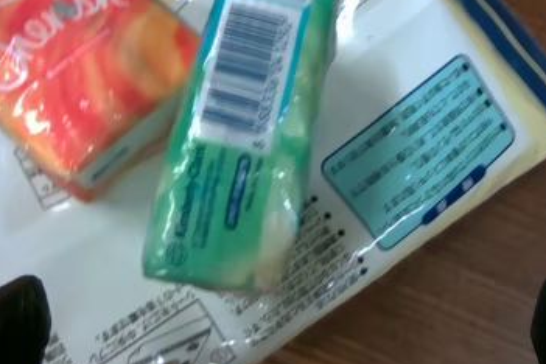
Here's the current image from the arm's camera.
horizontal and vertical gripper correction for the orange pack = left: 7 centimetres, up: 4 centimetres
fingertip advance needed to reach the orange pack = 6 centimetres
